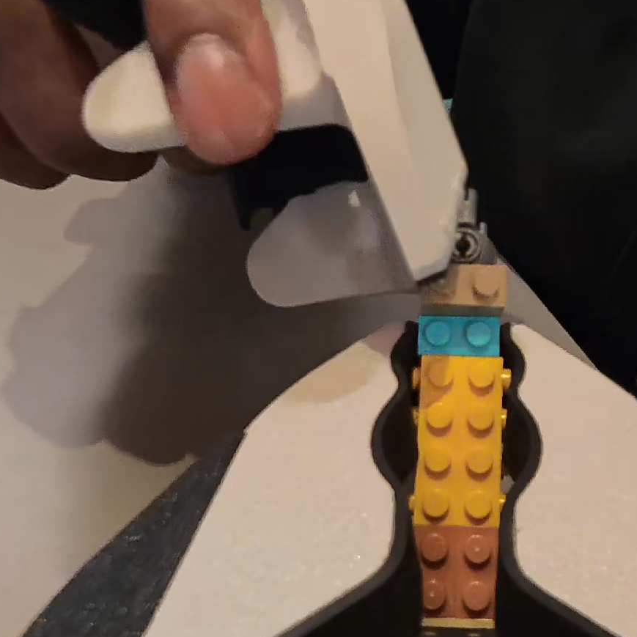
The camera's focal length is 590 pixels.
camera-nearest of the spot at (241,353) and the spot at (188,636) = the spot at (188,636)
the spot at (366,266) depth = 6.8 inches
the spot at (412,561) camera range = 3.1 inches
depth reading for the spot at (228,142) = 4.1 inches
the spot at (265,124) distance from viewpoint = 4.1 inches
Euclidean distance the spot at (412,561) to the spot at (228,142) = 2.8 inches
